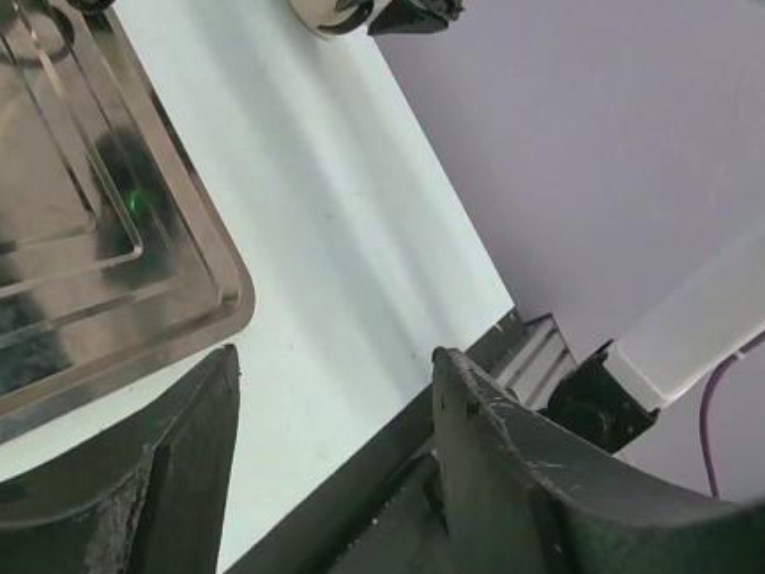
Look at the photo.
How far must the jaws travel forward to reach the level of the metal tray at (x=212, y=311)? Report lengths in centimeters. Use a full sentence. The along-axis distance from the fingertips to the metal tray at (x=212, y=311) works out to 17.5 cm.
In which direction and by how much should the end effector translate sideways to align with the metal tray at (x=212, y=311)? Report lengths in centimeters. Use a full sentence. Relative to the jaws, the side-to-side position of the metal tray at (x=212, y=311) is 7.7 cm to the left.
